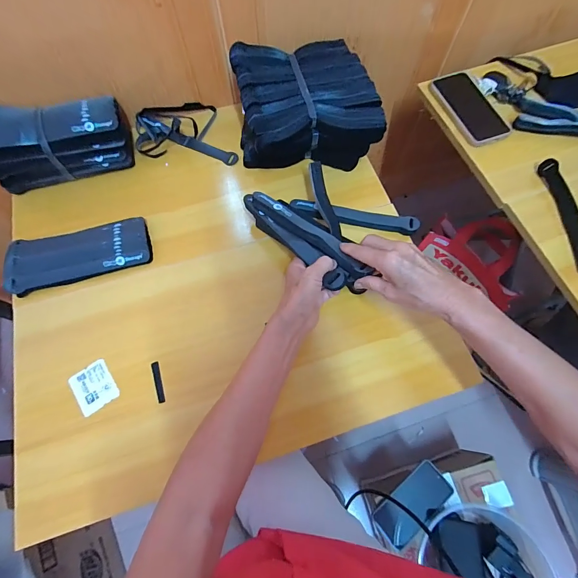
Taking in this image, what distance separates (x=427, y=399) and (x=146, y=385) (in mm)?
377

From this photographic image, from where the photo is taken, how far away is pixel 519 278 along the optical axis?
927 mm

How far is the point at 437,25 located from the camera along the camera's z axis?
0.598m

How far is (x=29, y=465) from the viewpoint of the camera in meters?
0.384

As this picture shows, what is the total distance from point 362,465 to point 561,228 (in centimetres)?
68.5

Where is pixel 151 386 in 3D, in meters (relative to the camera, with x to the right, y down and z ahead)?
(-0.182, 0.128, 0.419)

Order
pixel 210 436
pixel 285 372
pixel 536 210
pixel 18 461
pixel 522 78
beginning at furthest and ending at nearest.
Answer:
pixel 522 78 > pixel 536 210 > pixel 18 461 > pixel 285 372 > pixel 210 436

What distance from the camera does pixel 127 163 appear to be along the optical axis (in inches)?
21.19

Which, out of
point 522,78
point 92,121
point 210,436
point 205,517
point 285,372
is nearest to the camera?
point 205,517

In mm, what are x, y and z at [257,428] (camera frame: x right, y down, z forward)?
(-31, 136, 309)

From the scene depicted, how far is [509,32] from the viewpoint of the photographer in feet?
2.140

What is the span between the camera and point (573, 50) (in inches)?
27.49

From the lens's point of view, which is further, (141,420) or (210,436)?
(141,420)

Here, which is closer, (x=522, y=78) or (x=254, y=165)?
(x=254, y=165)

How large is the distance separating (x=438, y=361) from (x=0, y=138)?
0.693m

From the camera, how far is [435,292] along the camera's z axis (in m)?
0.326

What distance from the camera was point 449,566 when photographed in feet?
1.842

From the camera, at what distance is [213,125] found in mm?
582

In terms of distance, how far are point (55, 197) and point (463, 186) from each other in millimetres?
912

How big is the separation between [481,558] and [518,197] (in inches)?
25.28

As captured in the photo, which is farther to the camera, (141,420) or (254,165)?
(254,165)

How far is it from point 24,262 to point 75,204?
4.97 inches

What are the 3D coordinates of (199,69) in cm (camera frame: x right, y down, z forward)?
(-14.9, -36.9, 53.3)
